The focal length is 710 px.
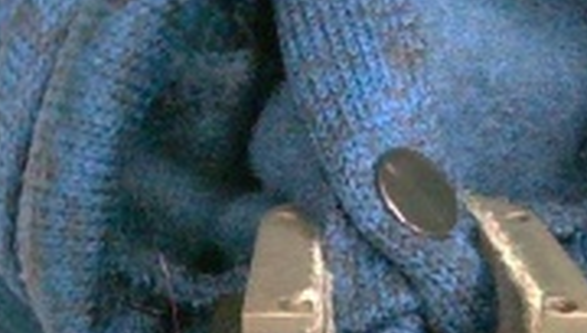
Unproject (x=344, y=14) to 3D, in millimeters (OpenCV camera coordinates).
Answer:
(7, -20, 93)

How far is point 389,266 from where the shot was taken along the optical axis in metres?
0.088

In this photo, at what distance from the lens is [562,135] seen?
0.102 m

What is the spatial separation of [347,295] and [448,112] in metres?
0.029

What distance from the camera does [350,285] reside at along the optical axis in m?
0.088

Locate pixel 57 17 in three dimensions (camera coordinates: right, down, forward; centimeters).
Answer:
(-2.8, -1.8, 8.9)

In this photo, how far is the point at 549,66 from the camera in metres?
0.100

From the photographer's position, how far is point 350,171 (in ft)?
0.291

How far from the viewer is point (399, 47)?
0.093 m

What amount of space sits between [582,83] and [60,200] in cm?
7.4

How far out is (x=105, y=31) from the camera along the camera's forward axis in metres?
0.084

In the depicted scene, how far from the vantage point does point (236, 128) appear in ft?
0.343

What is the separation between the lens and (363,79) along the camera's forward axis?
0.299 feet

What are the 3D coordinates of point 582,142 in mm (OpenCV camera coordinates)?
(43, -4, 104)
